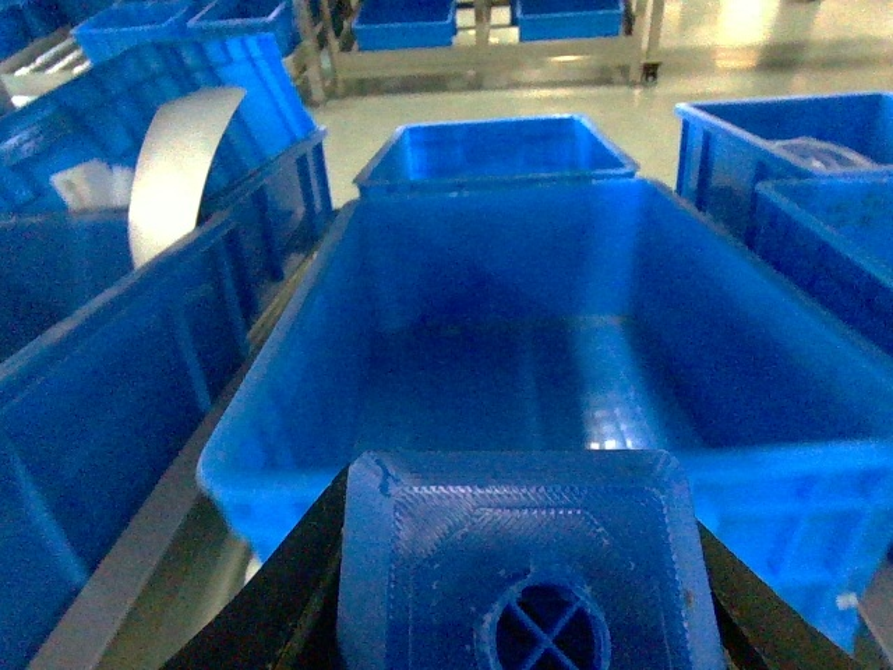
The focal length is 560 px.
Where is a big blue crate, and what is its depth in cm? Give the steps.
Pixel: (419, 461)
Endpoints: (341, 559), (703, 559)
Apparent size = 703 - 341 = 362 px
True size ≈ 4.3 cm
Distance from the camera = focal length · true size / apparent size = 560 · 4.3 / 362 = 6.7 cm
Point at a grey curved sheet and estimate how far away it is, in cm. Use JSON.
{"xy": [173, 159], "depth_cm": 53.1}
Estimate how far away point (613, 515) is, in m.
0.066
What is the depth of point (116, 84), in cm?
57.7
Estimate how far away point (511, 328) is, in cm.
62.7
